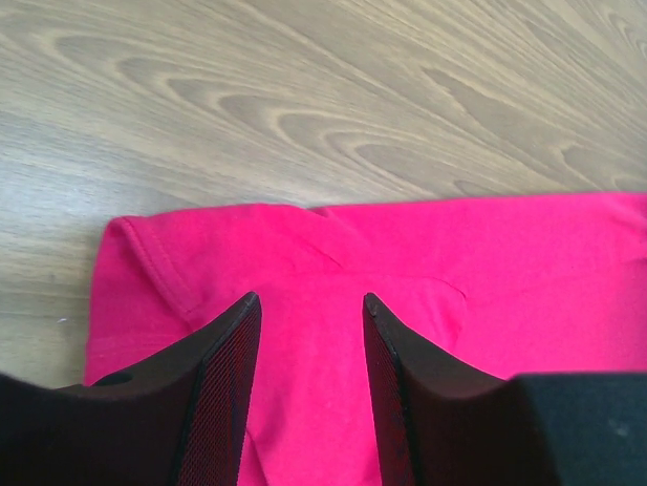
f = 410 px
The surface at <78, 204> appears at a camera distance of 7.6 inches.
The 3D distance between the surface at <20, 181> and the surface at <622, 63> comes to 22.5 inches.
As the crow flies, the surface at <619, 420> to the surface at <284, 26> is 10.3 inches.
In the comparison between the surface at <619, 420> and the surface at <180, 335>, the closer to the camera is the surface at <619, 420>.
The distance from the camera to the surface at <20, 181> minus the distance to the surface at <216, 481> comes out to 3.8 inches.
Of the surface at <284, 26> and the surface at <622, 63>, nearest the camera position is the surface at <284, 26>.
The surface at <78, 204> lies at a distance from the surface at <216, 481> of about 6.2 inches.
